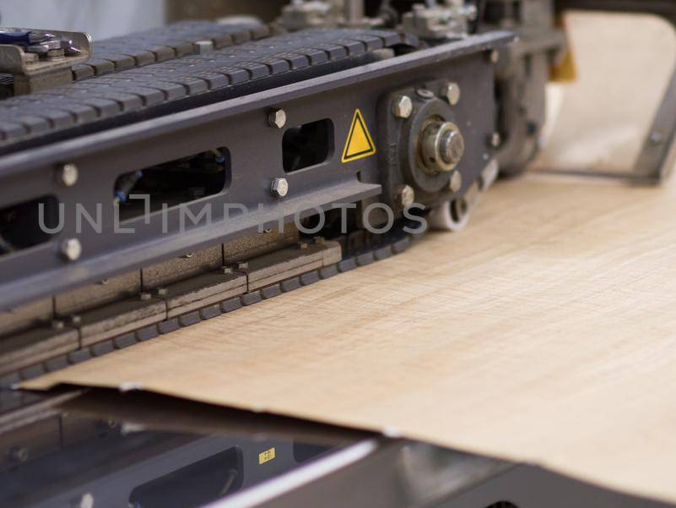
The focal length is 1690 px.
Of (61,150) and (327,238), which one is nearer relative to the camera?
(61,150)

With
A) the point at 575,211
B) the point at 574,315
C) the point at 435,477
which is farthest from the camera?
the point at 575,211

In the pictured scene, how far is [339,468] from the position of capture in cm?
135

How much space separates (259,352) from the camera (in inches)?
61.8

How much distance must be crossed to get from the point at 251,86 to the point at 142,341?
0.28 meters

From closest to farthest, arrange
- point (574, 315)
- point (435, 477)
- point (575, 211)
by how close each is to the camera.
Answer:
point (435, 477), point (574, 315), point (575, 211)

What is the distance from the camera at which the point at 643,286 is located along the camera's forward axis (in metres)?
1.83

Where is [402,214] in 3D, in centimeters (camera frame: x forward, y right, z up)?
(190, 7, 4)

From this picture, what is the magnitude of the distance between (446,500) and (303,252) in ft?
1.06

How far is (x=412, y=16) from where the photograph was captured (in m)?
2.03

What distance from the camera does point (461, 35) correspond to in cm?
198

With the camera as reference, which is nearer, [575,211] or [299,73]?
[299,73]

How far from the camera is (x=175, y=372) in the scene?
59.4 inches

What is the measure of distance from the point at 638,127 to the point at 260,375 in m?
1.03

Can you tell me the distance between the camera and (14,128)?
1.42 m

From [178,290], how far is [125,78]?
0.21 meters

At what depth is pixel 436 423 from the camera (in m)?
1.40

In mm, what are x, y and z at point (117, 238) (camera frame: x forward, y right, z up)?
(1515, -198, 14)

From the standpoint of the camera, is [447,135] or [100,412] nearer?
[100,412]

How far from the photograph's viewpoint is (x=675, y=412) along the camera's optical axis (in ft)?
4.77

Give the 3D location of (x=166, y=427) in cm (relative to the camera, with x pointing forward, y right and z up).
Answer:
(144, -15, -15)

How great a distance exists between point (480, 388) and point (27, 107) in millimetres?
469

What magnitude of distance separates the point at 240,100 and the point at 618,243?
59cm
